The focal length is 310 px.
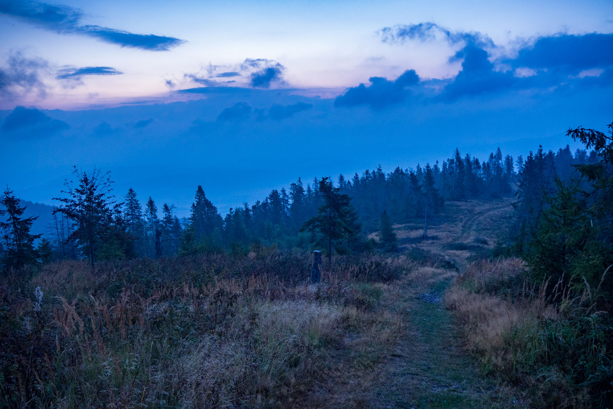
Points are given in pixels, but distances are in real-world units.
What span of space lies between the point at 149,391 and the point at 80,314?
3.51m

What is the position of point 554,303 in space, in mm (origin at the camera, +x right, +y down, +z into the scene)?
(5176, 2072, 6434)

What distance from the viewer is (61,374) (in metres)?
3.70

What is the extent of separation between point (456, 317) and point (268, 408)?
21.0ft

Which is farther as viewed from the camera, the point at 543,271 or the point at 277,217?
the point at 277,217

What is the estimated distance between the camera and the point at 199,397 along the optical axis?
3.73 meters

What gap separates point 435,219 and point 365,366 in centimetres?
6782

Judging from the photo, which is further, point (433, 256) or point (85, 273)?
point (433, 256)

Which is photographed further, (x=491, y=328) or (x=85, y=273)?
(x=85, y=273)

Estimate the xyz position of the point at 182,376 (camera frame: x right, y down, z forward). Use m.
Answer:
(-1.57, 2.17, 3.89)

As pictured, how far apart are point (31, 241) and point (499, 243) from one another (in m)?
34.4

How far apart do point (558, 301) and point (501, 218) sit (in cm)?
6703

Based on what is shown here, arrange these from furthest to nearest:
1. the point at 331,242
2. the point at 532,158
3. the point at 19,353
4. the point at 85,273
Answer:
the point at 532,158 > the point at 331,242 > the point at 85,273 > the point at 19,353

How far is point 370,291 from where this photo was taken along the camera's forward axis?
11055mm

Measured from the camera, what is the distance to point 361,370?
206 inches

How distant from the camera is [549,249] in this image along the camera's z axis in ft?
23.5

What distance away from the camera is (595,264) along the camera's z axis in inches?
215

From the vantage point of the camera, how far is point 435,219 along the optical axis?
67.1 metres

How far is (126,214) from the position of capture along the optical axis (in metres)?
15.6

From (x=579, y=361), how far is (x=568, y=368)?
249mm

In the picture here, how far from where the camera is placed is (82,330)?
156 inches

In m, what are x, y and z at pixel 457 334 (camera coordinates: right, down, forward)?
(3.51, 3.00, 7.12)

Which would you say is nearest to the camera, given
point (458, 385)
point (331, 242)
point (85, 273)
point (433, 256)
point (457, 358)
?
point (458, 385)
